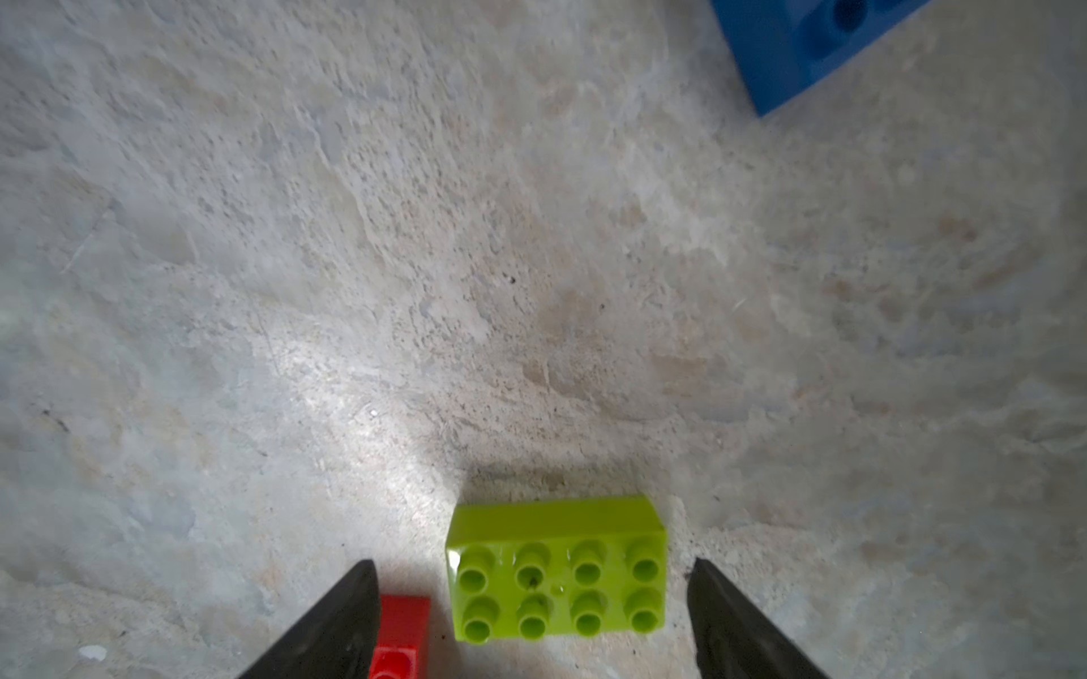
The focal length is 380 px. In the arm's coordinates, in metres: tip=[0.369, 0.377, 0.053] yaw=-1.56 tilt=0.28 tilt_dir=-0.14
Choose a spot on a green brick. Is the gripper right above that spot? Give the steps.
Green brick: at (560, 567)
Going straight down, the gripper lands at: (528, 540)
Error right in the picture ≈ 0.010 m
Error up in the picture ≈ -0.008 m
Picture right, in the arm's axes = (cos(yaw), sin(yaw)) = (cos(-1.56), sin(-1.56)) = (0.011, -1.000)
Picture up, in the arm's axes = (-sin(yaw), cos(yaw)) = (1.000, 0.011)
Move = error right × picture right + error up × picture up = 0.010 × (0.011, -1.000) + (-0.008) × (1.000, 0.011) = (-0.008, -0.010) m
Target = tip + move = (0.369, 0.377) + (-0.008, -0.010) = (0.361, 0.367) m
Distance to move = √((-0.008)² + (-0.010)²) = 0.013 m
Lined up (within 0.02 m)? 0.013 < 0.02, so yes
